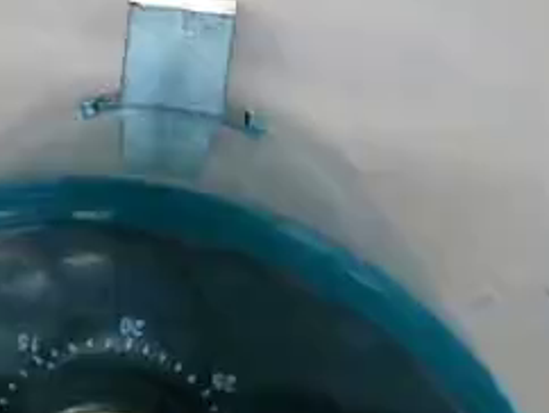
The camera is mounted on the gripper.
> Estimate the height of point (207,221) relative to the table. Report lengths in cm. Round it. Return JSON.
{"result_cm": 26}
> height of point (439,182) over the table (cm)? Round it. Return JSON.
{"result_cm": 0}
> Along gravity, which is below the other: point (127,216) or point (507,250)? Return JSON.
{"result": "point (507,250)"}
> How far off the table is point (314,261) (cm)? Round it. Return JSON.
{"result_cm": 26}
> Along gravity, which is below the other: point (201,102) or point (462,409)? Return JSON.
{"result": "point (201,102)"}
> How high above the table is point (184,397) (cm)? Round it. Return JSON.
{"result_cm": 27}
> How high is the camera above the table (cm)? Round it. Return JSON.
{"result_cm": 43}
